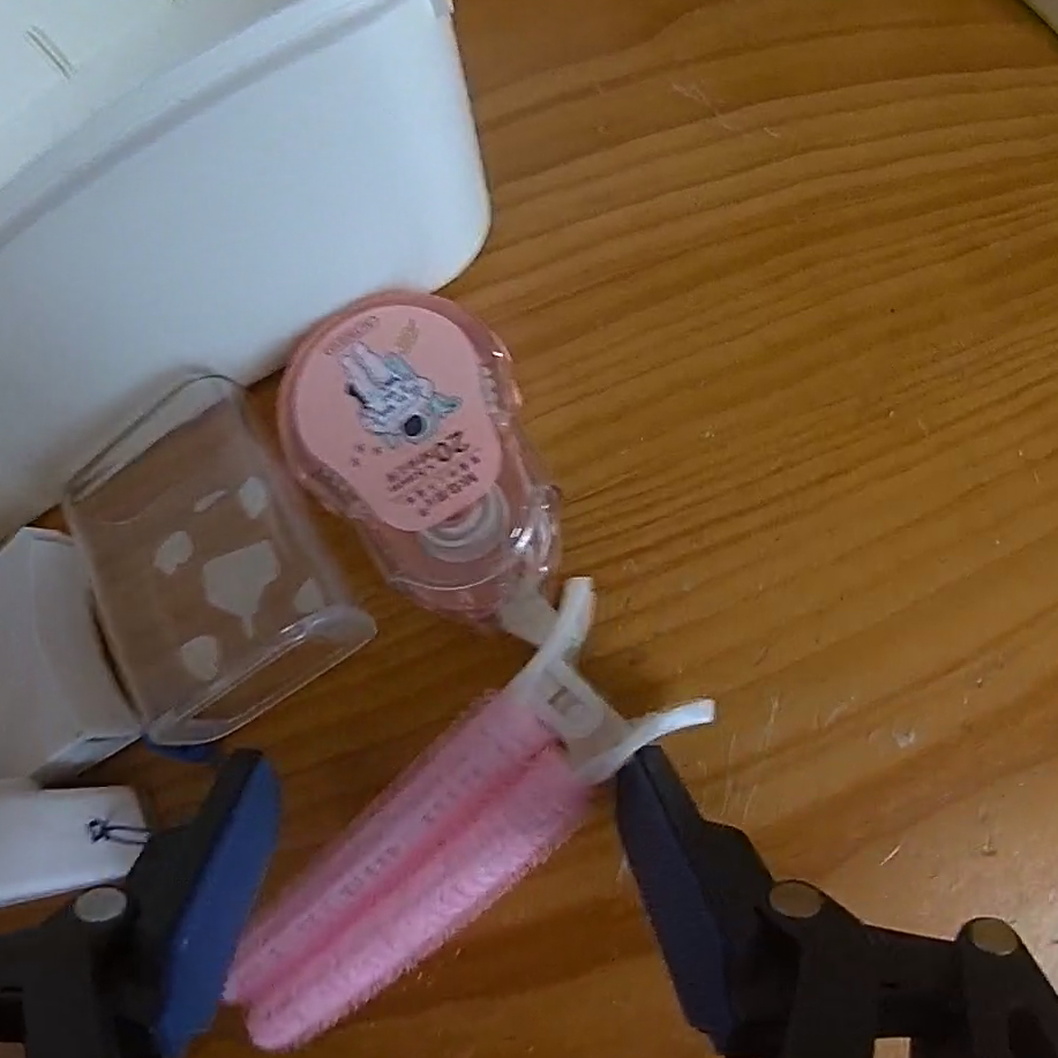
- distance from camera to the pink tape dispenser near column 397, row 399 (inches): 5.2
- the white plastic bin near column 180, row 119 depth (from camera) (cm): 7.9
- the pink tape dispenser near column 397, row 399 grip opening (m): 0.039
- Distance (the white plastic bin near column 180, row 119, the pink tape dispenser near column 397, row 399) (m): 0.067
